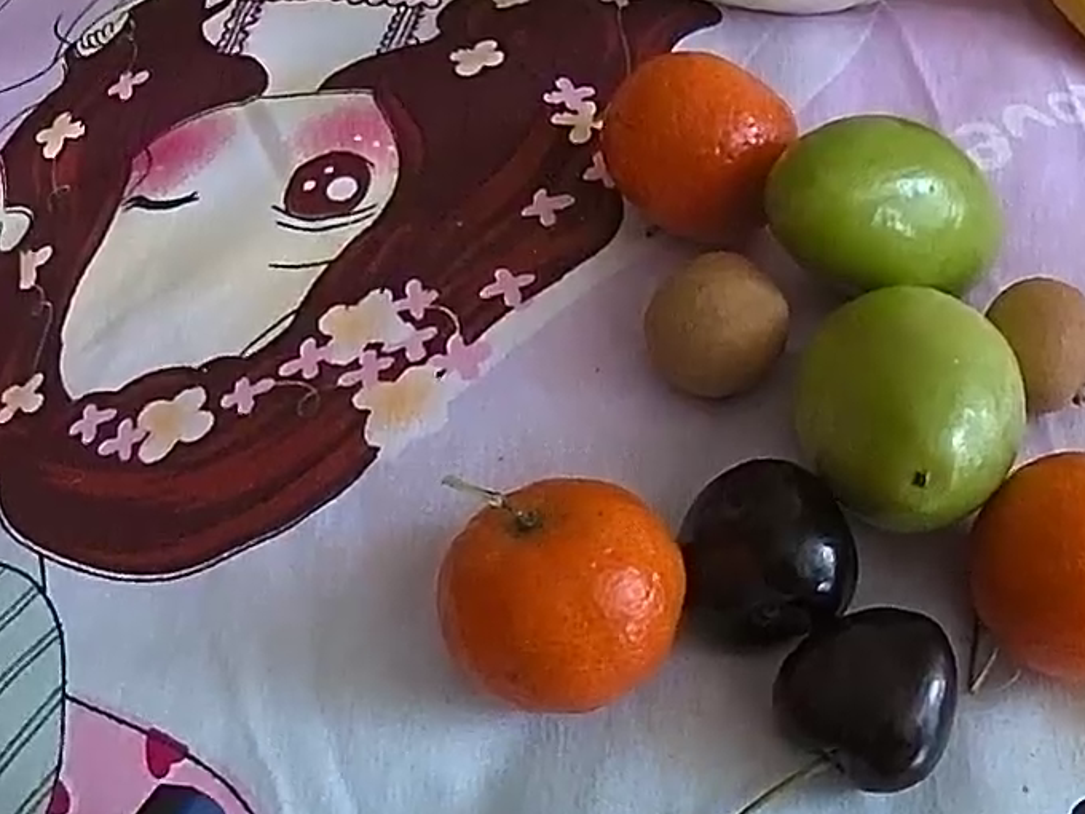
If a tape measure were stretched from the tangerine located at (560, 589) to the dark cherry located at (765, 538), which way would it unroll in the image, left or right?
Right
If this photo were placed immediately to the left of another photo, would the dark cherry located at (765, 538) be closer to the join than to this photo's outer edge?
Yes
